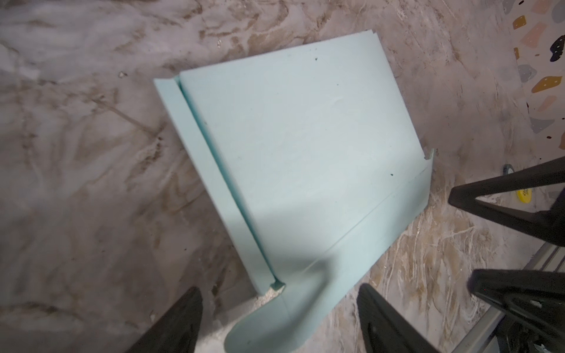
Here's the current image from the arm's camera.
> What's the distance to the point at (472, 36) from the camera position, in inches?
13.1 in.
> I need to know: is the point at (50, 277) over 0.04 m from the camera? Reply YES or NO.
YES.
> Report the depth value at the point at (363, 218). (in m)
0.121 m.
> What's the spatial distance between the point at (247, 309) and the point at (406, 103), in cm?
25.4 cm.
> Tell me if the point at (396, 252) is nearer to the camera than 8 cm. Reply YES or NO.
NO.
